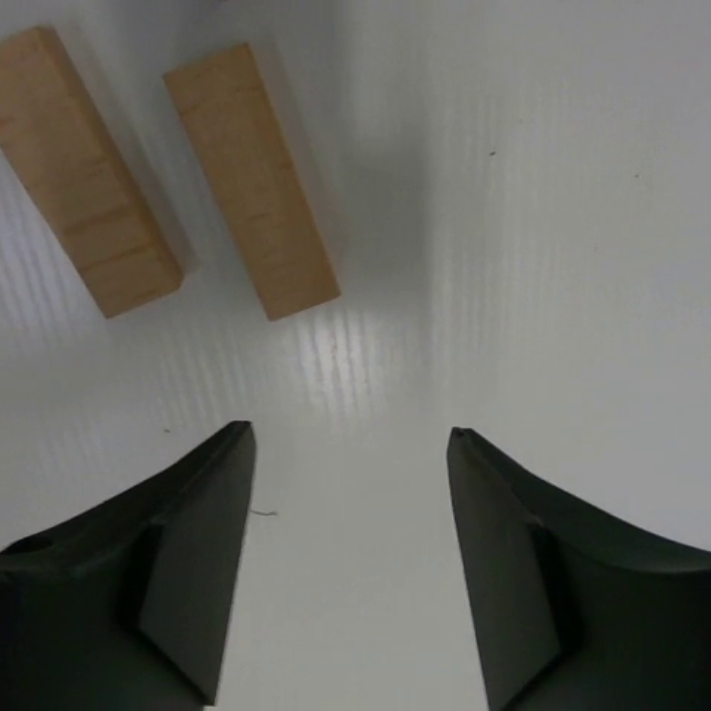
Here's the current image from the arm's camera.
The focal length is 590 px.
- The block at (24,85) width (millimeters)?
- 26 mm
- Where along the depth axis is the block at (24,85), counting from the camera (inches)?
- 5.8 in
